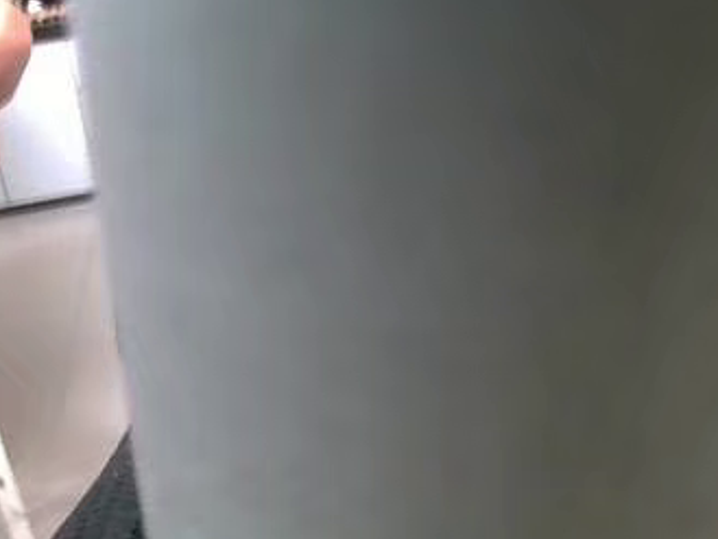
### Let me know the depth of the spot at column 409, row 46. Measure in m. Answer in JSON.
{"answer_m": 0.048}

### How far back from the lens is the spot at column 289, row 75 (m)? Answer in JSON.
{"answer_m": 0.050}

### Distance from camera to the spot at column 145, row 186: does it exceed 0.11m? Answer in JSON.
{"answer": false}

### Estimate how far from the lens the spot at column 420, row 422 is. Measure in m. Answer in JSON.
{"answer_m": 0.055}

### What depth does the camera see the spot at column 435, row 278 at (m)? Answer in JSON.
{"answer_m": 0.051}

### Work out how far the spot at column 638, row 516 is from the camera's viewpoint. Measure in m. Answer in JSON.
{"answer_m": 0.056}

